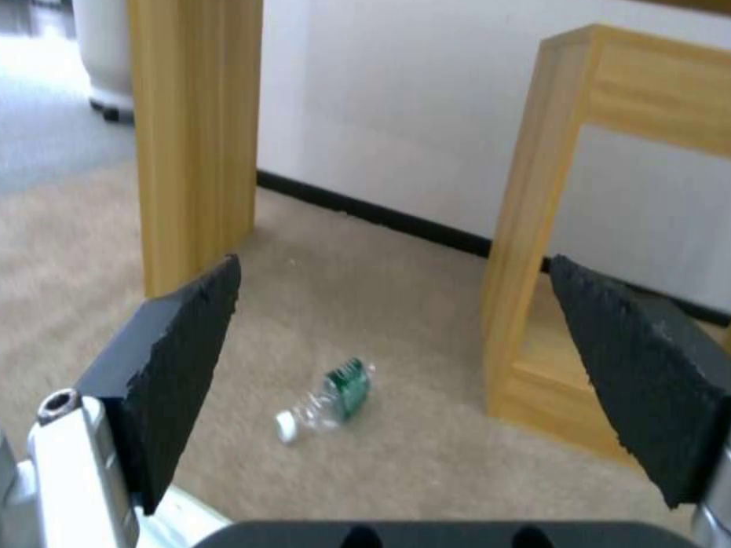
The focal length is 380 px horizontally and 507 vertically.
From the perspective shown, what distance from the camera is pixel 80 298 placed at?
2.243 ft

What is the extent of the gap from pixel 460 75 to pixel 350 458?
847 mm

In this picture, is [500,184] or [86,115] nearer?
[500,184]

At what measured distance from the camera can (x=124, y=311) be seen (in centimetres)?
68.3

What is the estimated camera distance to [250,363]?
647 mm

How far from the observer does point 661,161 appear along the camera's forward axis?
986 mm

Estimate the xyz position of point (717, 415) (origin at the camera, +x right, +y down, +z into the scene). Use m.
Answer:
(0.066, 0.020, 0.071)

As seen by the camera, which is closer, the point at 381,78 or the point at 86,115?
the point at 381,78

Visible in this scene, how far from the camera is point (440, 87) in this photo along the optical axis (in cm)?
107.7

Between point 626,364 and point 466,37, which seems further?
point 466,37

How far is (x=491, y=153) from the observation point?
1.09 metres

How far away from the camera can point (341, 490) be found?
0.50 meters

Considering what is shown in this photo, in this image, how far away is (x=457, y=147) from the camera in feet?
3.64

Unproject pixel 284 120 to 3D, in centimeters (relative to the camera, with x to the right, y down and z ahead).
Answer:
(-26.0, -37.0, 122.4)

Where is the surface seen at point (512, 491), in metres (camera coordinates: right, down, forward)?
(0.209, 0.233, 0.542)

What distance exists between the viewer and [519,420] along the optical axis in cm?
62.1

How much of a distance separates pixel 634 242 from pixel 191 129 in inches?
44.99

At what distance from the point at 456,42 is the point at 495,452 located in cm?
81.3

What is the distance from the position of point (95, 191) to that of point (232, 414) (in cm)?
77.2

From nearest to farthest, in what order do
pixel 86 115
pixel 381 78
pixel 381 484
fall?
pixel 381 484 → pixel 381 78 → pixel 86 115

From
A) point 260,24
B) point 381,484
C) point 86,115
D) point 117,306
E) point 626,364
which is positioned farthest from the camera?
point 86,115

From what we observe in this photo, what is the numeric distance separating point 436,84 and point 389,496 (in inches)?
34.06

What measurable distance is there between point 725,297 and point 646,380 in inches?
52.30
